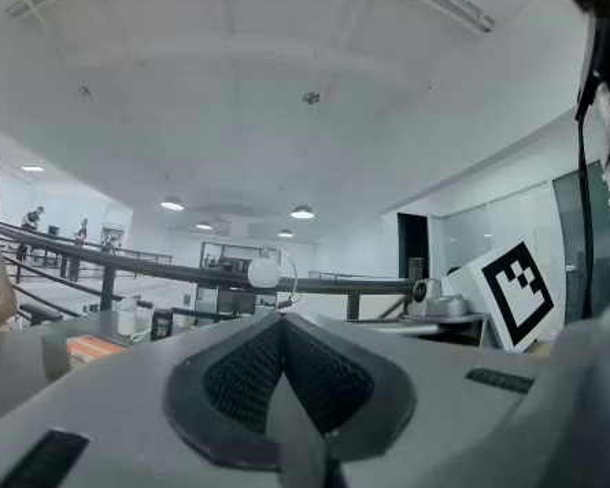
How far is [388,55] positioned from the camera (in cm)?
183.9

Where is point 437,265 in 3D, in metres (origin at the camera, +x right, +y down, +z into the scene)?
(2.804, 0.508, 4.083)

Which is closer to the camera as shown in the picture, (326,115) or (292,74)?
(292,74)

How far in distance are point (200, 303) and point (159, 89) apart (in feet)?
22.234

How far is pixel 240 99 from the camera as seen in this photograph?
8.333ft

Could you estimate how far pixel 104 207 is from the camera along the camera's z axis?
162.97 inches

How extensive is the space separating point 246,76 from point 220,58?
42.6 centimetres

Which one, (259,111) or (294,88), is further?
(259,111)

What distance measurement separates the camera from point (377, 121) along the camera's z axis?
2.960 meters

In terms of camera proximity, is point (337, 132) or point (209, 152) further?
point (209, 152)

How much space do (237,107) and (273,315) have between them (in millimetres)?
3509

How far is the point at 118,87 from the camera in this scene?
74.87 inches

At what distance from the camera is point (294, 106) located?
2.709 m

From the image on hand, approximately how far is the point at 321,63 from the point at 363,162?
220.8 centimetres

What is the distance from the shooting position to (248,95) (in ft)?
8.142

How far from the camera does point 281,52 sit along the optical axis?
186.2 centimetres

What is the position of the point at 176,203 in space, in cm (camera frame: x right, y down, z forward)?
(-289.2, -85.2, 406.7)

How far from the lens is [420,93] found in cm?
235.2

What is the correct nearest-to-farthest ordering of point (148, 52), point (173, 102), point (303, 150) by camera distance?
point (148, 52)
point (173, 102)
point (303, 150)

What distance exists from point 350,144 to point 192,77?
2.869 metres

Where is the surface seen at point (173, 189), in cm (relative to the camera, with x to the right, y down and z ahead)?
(-361.2, -141.7, 488.3)

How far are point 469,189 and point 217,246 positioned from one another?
690.6cm

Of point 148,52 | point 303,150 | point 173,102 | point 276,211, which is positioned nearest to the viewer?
point 148,52
